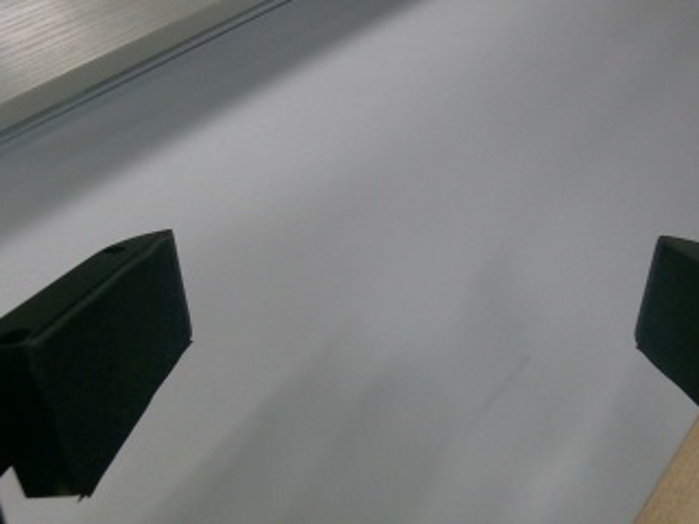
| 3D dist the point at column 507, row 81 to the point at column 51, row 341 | 20.1 centimeters |
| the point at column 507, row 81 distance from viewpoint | 20.6 centimeters |
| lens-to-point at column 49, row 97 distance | 18.8 centimeters |
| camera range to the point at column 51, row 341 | 6.4 centimeters |
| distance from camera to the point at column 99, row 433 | 7.3 centimeters |
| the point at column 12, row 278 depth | 15.7 centimeters |
